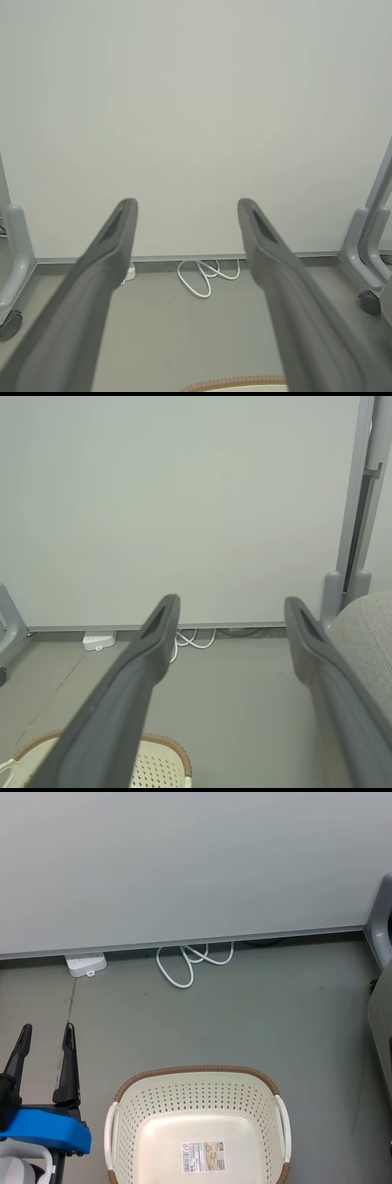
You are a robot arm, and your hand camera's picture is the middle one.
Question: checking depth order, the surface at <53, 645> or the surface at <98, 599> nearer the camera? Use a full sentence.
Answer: The surface at <53, 645> and the surface at <98, 599> differ in depth, and the closer of them is the surface at <98, 599>.

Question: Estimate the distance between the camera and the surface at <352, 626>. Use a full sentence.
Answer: From where the picture was taken, the surface at <352, 626> is about 36 centimeters away.

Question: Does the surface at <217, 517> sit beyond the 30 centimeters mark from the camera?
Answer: yep

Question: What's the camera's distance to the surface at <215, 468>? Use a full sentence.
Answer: The estimated depth of the surface at <215, 468> from the camera is 59 centimeters.

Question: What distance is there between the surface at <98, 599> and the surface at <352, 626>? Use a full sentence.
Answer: Taking depth into account, the surface at <98, 599> and the surface at <352, 626> are 69 centimeters apart.

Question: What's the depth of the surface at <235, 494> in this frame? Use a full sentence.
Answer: The z-distance from the camera to the surface at <235, 494> is 61 centimeters.

